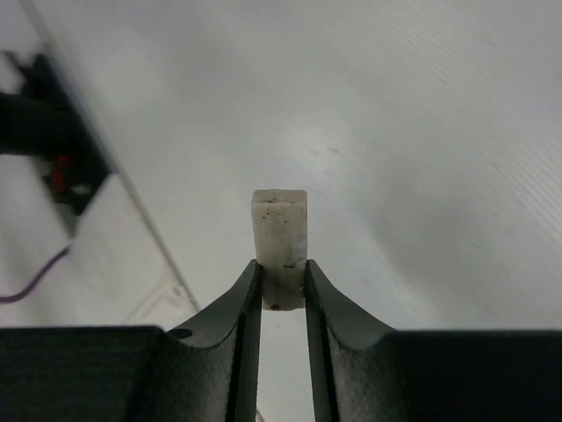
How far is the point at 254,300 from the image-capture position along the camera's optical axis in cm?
9.7

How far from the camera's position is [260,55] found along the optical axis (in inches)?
10.58

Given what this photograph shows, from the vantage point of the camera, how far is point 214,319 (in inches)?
3.29

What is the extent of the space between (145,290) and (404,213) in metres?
0.259

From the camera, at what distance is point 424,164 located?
217 mm

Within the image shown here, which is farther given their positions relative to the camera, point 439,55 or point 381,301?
point 381,301

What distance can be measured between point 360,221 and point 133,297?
249 mm

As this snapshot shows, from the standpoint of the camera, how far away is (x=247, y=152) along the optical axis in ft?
0.920

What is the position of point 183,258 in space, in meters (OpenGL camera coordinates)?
(-0.097, -0.039, -0.321)

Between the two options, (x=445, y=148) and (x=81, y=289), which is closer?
(x=445, y=148)

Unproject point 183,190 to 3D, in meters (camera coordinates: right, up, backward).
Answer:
(-0.095, 0.024, -0.315)

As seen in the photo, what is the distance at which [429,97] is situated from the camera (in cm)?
21.3

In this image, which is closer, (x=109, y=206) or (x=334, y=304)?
(x=334, y=304)

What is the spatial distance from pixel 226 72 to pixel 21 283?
1.364 feet

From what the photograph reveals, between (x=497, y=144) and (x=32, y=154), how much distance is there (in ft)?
1.401

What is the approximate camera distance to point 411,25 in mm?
215

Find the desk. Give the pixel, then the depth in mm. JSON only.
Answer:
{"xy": [421, 105], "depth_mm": 215}

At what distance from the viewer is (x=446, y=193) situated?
21.2 centimetres
